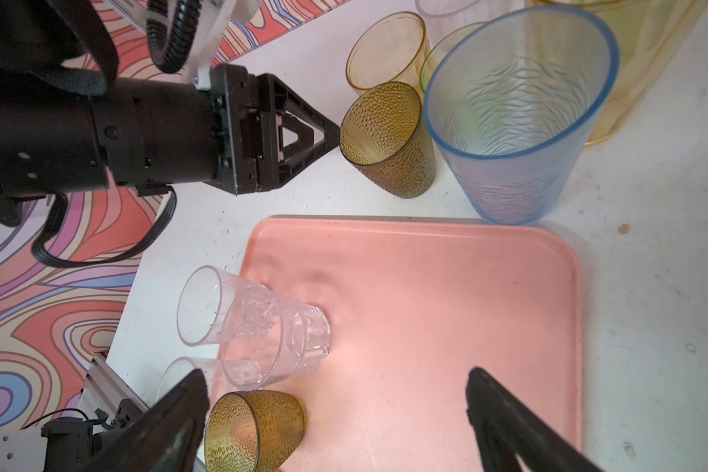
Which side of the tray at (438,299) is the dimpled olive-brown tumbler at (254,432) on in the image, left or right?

Left

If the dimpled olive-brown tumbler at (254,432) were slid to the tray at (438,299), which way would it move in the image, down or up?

Up

